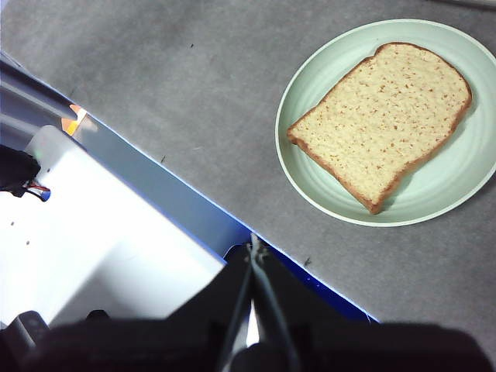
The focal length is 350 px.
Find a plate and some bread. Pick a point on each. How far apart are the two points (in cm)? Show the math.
Plate: pixel (463, 164), depth ≈ 29.6 cm
Bread: pixel (395, 108), depth ≈ 31.6 cm
Offset in the image plane ≈ 7.1 cm
Depth offset = 31.6 − 29.6 = 2.0 cm
Total distance = √(offset in the image plane² + depth offset²) = √(7.1² + 2.0²) = 7.4 cm
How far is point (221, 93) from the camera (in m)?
0.419
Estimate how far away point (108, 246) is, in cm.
42.8
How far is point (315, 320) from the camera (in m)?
0.080
